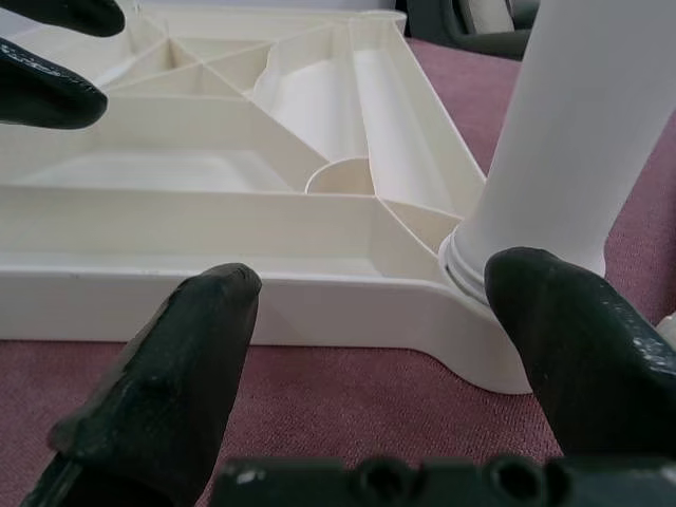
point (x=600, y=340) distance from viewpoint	2.6 in
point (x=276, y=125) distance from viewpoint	9.1 in
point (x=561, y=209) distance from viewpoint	4.0 in
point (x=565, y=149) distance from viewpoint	3.7 in
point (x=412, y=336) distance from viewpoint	4.9 in
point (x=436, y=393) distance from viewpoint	5.1 in
